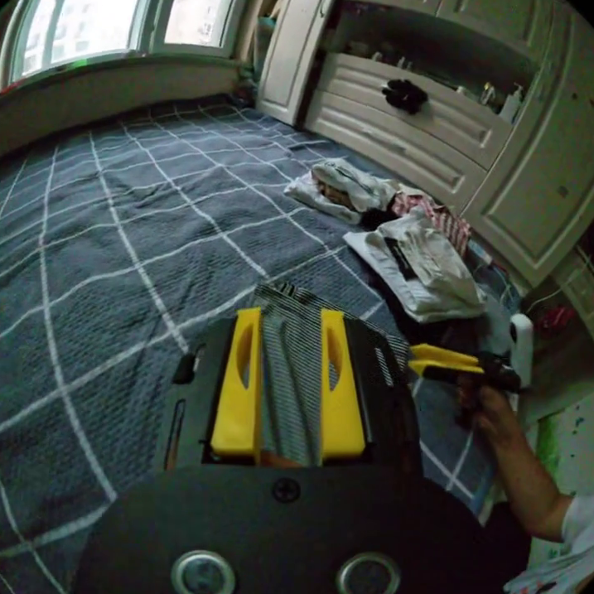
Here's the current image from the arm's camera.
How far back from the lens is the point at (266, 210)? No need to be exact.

0.74 meters

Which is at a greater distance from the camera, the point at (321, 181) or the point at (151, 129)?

The point at (151, 129)

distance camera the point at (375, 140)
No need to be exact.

1.24 meters

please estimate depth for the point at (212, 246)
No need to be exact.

0.57 meters

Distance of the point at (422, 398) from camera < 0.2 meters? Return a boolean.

False

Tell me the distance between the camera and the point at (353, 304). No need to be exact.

0.58 meters

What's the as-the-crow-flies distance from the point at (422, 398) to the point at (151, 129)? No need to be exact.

1.85 meters

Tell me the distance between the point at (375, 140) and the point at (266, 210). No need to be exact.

1.04 meters

